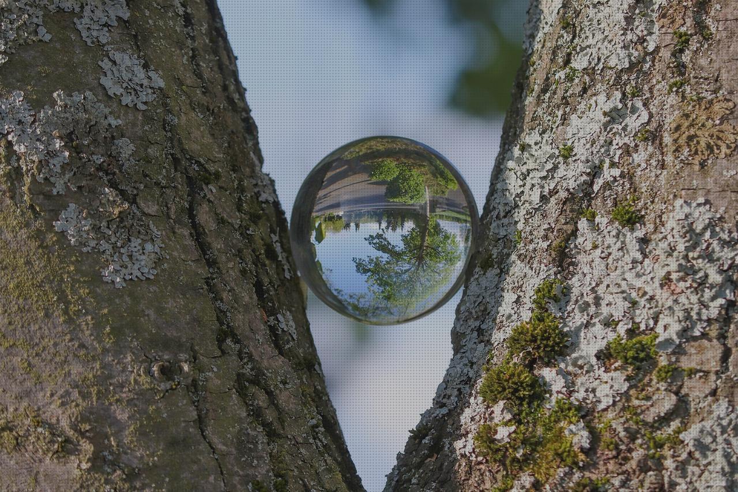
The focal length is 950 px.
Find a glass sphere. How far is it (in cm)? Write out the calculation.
Pixel: (383, 229)
Edges: (345, 314), (421, 144)
Size in the image = sqrt((421 - 345)^2 + (314 - 144)^2) = 186 px
Real size ≈ 8.0 cm
Distance from the camera = focal length * real size / size in the image = 950 * 8.0 / 186 = 40.9 cm
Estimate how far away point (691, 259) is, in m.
0.327
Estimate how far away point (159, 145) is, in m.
0.371
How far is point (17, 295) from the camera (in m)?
0.339
